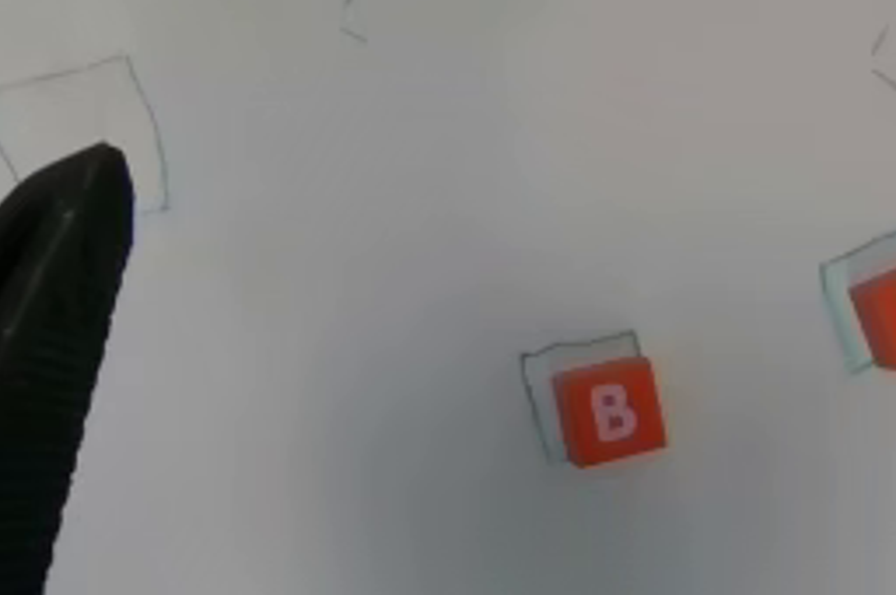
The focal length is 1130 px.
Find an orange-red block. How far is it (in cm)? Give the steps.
Pixel: (607, 393)
Endpoints: (560, 422), (659, 400)
Size in pixels = √((659 - 560)² + (422 - 400)²) = 101 px
Physical size ≈ 3.3 cm
Depth = focal length × physical size / size in pixels = 1130 × 3.3 / 101 = 36.9 cm
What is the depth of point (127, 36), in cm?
35.3
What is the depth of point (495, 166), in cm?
37.0
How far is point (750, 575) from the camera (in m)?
0.377
